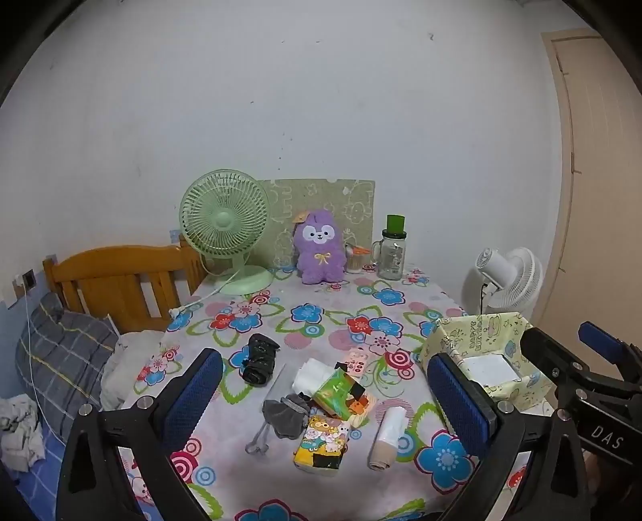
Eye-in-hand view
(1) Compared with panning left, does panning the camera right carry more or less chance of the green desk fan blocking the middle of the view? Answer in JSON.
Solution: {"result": "less"}
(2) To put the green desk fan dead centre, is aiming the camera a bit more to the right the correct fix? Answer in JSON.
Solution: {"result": "no"}
